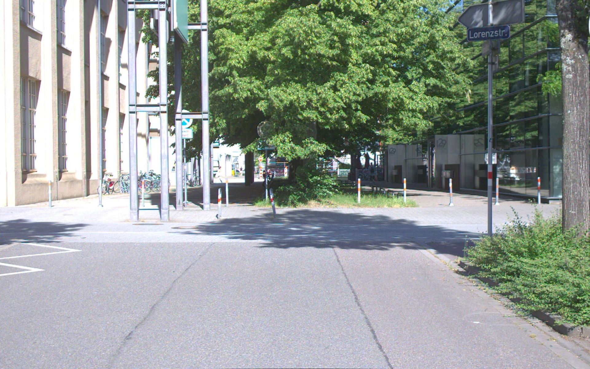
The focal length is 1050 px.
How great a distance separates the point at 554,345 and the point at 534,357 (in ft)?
1.67

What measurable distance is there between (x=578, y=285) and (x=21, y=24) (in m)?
28.9

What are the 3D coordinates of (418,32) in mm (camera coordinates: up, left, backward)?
(4728, -4041, -33869)

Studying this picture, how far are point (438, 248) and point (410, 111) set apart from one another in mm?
19276

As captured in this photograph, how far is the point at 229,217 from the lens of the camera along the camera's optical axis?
1159 inches

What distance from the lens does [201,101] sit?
37200 millimetres

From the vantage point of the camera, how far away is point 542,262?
10949 mm

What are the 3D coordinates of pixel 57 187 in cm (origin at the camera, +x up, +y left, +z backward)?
(-26, 902, -4034)

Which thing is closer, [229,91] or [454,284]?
[454,284]

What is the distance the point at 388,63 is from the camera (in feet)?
120

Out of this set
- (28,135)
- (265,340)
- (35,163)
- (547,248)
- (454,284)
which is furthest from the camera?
(35,163)

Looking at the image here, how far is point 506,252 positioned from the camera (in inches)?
496

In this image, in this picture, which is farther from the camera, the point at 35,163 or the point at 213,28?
the point at 35,163

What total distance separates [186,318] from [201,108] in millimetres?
27097

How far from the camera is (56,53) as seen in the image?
41416 mm

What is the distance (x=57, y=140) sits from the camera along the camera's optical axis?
136 feet

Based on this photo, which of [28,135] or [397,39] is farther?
[28,135]

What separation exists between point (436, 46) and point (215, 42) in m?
8.59

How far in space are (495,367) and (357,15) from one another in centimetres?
2364

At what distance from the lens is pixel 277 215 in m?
29.9

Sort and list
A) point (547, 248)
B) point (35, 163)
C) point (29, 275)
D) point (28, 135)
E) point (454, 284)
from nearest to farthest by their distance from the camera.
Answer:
point (547, 248), point (454, 284), point (29, 275), point (28, 135), point (35, 163)

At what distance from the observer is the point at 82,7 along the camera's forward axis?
155 feet

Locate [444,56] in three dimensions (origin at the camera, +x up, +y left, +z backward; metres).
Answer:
(4.34, -5.34, -37.08)
